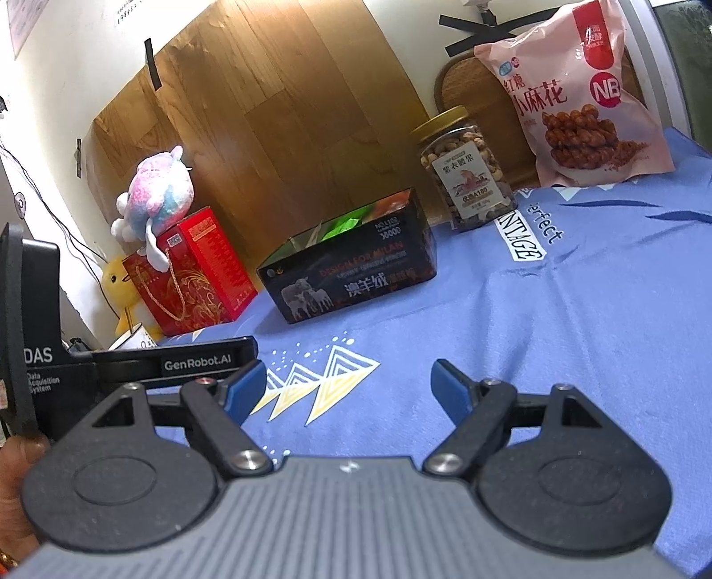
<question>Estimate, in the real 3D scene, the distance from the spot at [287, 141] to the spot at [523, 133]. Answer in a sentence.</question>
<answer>In the real scene, the spot at [287, 141] and the spot at [523, 133] are separated by 0.379 metres, point to point.</answer>
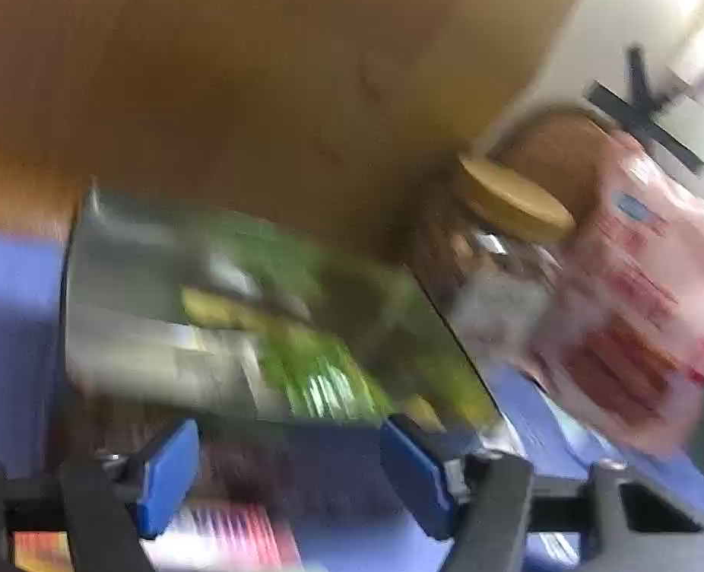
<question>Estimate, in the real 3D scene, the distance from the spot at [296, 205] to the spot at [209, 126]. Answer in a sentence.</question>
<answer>In the real scene, the spot at [296, 205] and the spot at [209, 126] are separated by 0.092 metres, point to point.</answer>
